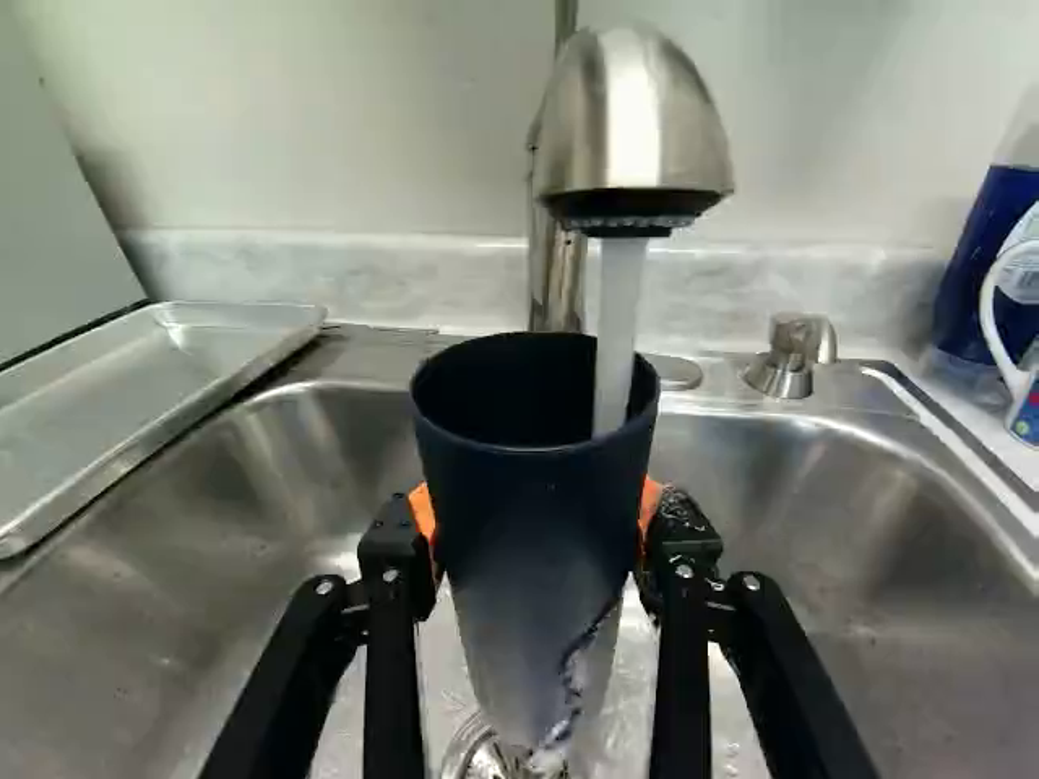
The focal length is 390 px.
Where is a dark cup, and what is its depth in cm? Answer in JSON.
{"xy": [536, 499], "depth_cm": 9.3}
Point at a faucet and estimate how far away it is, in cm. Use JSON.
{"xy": [625, 142], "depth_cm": 9.0}
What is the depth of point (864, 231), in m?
0.353
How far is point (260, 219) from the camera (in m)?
0.433
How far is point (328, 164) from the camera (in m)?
0.390
